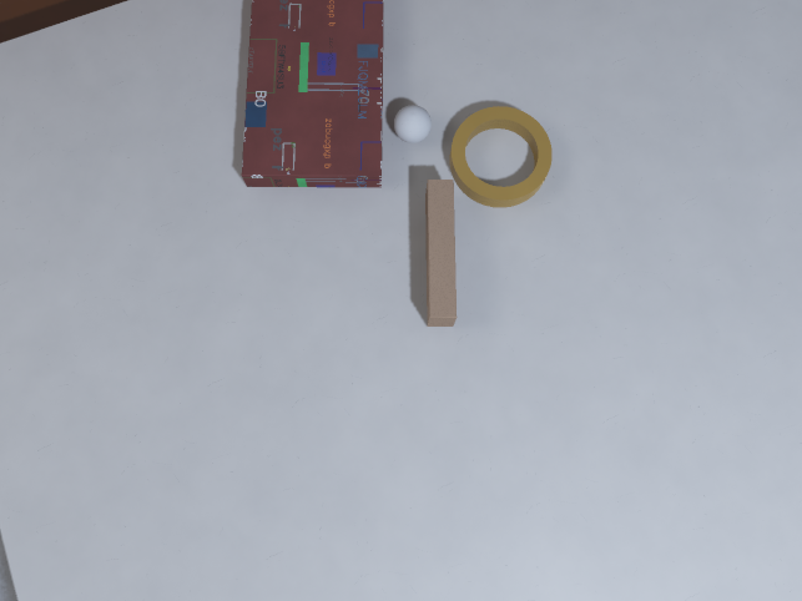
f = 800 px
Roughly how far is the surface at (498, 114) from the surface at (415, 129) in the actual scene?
4 inches.

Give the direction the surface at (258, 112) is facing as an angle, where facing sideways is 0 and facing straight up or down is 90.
90°.

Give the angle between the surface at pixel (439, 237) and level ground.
0°.

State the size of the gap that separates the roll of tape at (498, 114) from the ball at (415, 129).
1 inch.

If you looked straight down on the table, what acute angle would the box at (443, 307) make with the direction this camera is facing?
4°.

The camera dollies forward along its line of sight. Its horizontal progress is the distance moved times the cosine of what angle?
77°.

